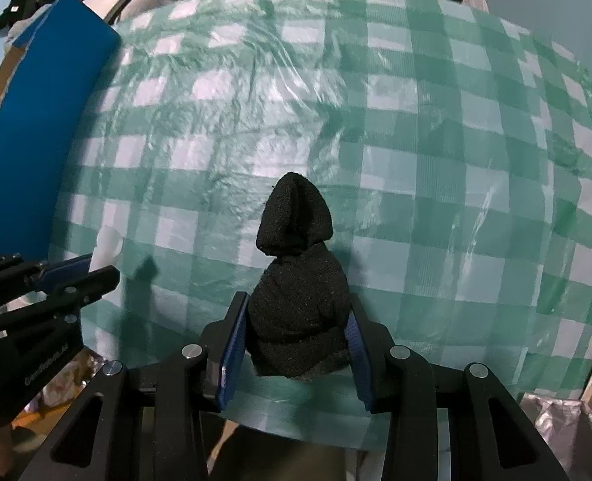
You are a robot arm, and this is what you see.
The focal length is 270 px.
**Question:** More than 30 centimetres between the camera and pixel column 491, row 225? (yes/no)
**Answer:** no

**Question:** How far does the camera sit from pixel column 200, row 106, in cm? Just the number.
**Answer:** 18.3

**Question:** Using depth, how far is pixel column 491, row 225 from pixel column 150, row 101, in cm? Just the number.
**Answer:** 28.3

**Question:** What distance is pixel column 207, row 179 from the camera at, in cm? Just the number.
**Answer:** 17.9

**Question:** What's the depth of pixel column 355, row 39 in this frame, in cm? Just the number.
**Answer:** 16.4

